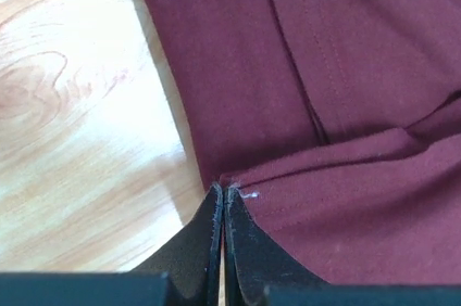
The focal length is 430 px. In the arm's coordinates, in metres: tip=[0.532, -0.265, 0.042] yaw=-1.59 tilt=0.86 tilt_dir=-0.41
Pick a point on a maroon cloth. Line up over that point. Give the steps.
Maroon cloth: at (362, 33)
Going straight down, the gripper lands at: (200, 191)
Error right in the picture ≈ 0.070 m
Error up in the picture ≈ 0.066 m
Picture right, in the arm's axes = (cos(yaw), sin(yaw)) = (cos(-1.59), sin(-1.59)) = (-0.019, -1.000)
Picture up, in the arm's axes = (-sin(yaw), cos(yaw)) = (1.000, -0.019)
Move = error right · picture right + error up · picture up = 0.070 · (-0.019, -1.000) + 0.066 · (1.000, -0.019) = (0.065, -0.071) m
Target = tip + move = (0.532, -0.265) + (0.065, -0.071) = (0.597, -0.336) m
Length of the move = √(0.065² + (-0.071)²) = 0.096 m
Already lined up (within 0.02 m)? 0.096 ≥ 0.02, so no
